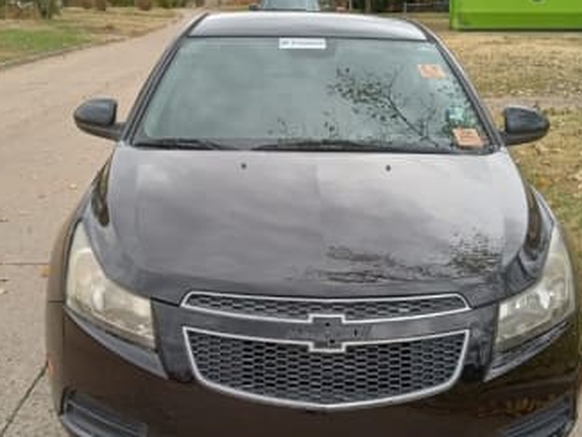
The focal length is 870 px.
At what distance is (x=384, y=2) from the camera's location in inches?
2045

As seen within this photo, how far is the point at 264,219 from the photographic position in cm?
285

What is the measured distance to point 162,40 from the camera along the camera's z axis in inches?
1303

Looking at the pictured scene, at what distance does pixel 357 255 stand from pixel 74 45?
85.3 ft

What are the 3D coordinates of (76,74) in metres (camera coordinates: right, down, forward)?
(-4.60, -3.08, 18.70)

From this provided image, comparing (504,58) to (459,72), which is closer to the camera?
(459,72)

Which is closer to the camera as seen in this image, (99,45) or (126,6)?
(99,45)

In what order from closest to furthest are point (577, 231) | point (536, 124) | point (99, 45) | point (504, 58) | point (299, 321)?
point (299, 321) < point (536, 124) < point (577, 231) < point (504, 58) < point (99, 45)

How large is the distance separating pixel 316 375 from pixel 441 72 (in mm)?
2247

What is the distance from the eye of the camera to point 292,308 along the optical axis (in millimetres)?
2451

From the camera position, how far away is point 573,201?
6442mm

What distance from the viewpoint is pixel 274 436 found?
2.42 metres

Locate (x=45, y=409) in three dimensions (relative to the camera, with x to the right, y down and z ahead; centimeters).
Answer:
(-99, 77, 348)

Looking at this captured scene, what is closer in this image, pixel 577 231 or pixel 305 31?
pixel 305 31

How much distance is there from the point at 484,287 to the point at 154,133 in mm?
1682

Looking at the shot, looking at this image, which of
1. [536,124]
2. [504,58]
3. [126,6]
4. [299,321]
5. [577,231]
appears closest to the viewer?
[299,321]

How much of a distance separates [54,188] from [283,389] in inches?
222

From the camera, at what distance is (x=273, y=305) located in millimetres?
2461

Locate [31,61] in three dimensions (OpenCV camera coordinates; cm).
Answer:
(-651, -392, 2190)

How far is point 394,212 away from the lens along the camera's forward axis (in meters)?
2.94

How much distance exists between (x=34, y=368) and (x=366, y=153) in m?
1.77

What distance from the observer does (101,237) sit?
2863mm

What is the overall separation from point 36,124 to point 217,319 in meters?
9.77
